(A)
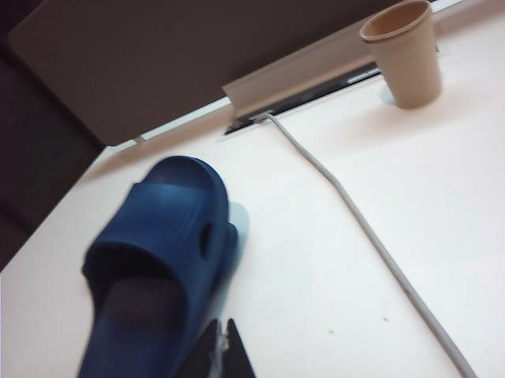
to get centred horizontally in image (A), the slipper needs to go right.
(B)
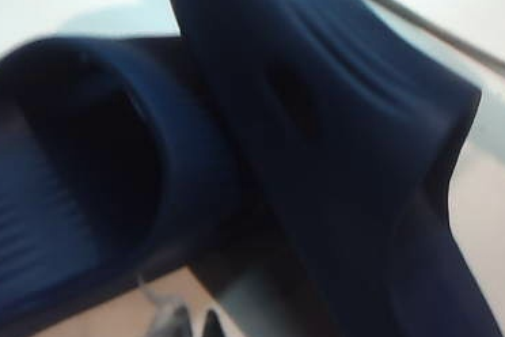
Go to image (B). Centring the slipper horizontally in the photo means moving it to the left.
